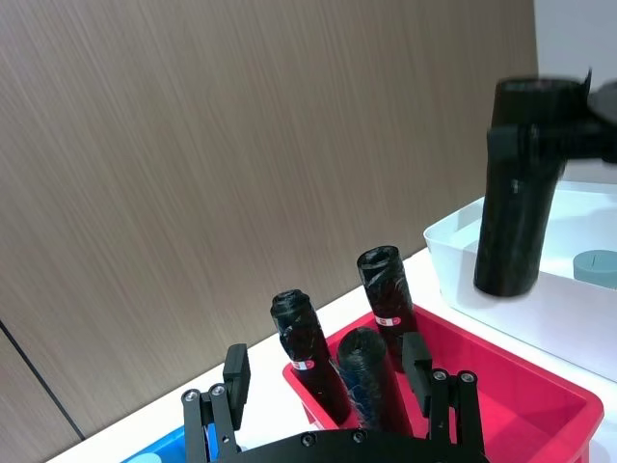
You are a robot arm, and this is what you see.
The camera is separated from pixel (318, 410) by 0.346 m.
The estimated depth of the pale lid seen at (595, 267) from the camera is 0.404 m.
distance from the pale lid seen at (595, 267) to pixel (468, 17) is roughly 0.506 m
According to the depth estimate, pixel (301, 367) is 0.378 m from the camera.
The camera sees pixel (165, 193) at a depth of 0.502 m.
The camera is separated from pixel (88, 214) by 0.465 m.
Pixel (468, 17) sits 0.682 m from the camera.
